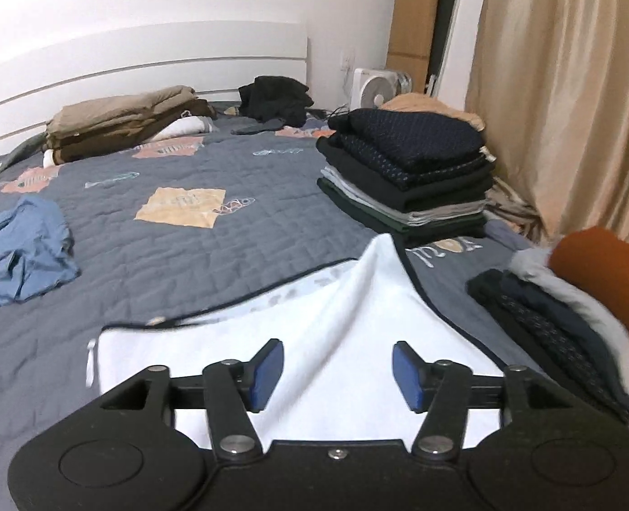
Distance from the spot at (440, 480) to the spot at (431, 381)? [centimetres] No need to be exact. About 5 cm.
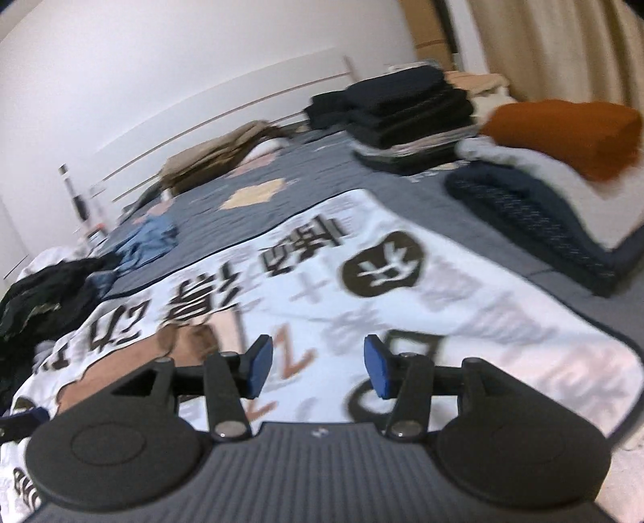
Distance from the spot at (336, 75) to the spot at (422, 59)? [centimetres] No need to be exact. About 58 cm.
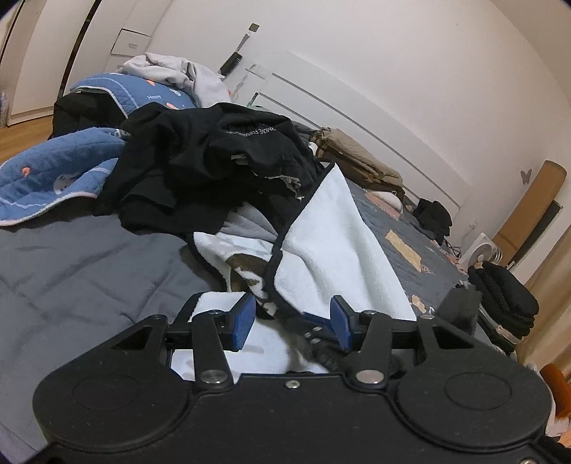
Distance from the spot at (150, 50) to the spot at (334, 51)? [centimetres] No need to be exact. About 144 cm.
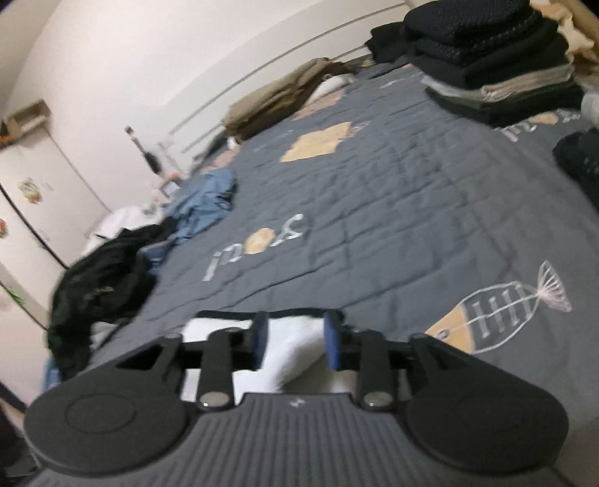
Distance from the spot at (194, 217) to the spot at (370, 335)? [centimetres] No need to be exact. About 73 cm.
